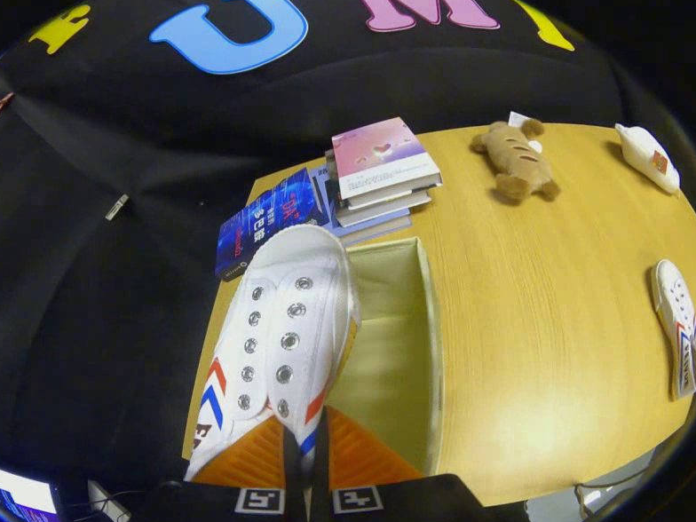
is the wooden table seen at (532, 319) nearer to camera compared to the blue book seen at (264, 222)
Yep.
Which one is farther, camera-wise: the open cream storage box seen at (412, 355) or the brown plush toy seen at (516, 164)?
brown plush toy
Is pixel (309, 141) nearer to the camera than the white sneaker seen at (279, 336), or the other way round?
white sneaker seen at (279, 336)
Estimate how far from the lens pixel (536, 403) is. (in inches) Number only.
10.0
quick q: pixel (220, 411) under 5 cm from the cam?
Nope.
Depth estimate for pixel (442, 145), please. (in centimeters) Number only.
60.7
